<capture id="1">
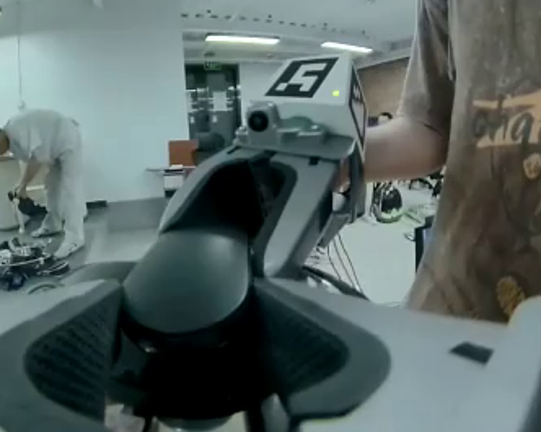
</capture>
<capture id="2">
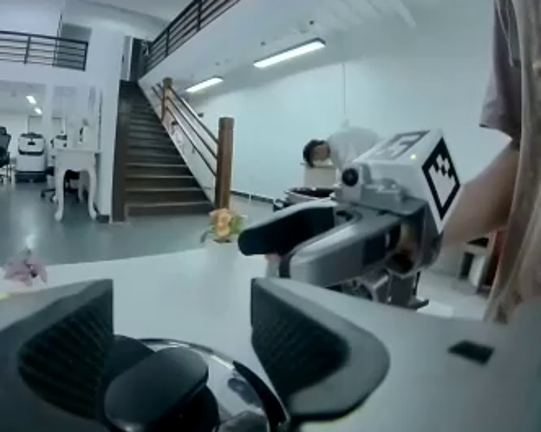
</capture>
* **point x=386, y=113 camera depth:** 9.5ft.
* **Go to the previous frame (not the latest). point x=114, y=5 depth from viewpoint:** 5.7ft.
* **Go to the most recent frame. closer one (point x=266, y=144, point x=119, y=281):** Point x=119, y=281.
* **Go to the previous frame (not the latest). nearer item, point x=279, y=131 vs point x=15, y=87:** Point x=279, y=131.
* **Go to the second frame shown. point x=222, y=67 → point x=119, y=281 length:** 15.9ft.
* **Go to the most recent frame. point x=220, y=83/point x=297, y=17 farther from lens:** Point x=220, y=83.
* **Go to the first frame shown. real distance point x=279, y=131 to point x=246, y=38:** 12.2ft.
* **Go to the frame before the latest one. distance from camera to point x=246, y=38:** 9.8ft.
